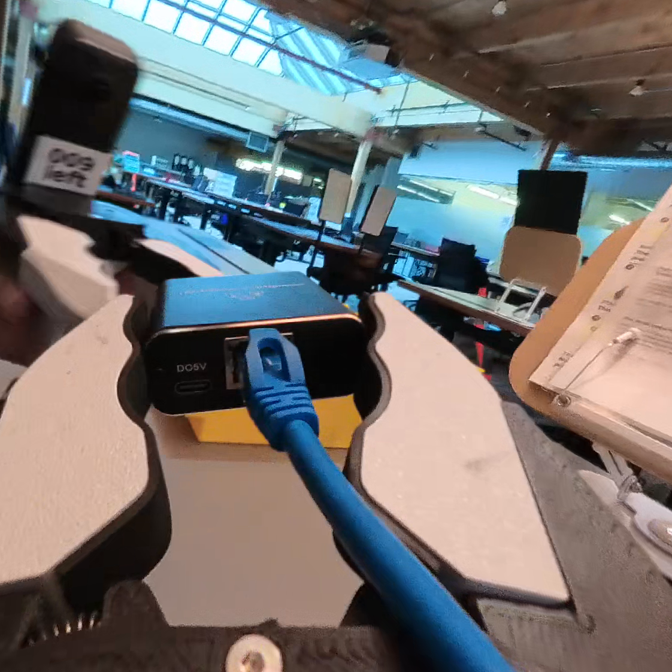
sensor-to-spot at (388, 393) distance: 0.096 m.
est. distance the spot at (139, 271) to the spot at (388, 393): 0.168 m.
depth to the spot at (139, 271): 0.219 m.
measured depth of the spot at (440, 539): 0.070 m.
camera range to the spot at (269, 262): 4.231 m.
